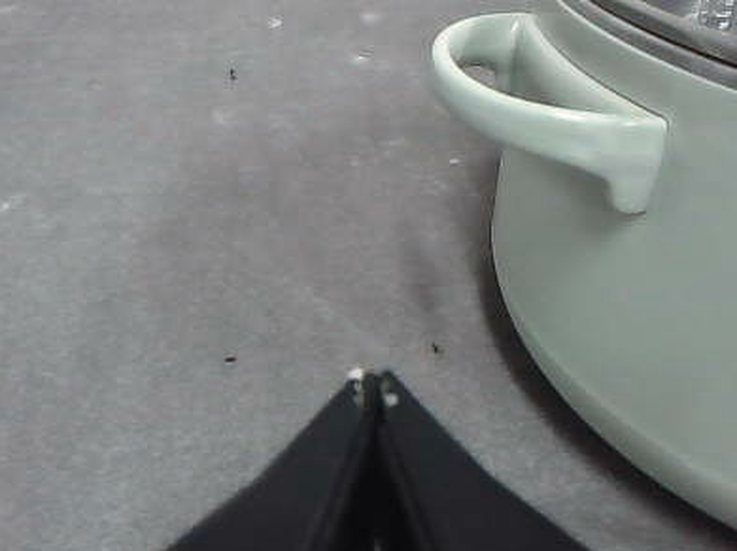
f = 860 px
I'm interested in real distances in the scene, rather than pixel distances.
<question>How far is point column 547, row 210 to point column 709, row 33? Round it. Write numbers in words.</question>
<answer>seven centimetres</answer>
<question>Tell me the distance from the viewpoint to point column 547, row 210. Round it. Write numbers in words.</question>
<answer>twenty-four centimetres</answer>
<question>camera to point column 709, row 33 distance pls
Round it. Write numbers in words.</question>
<answer>eighteen centimetres</answer>
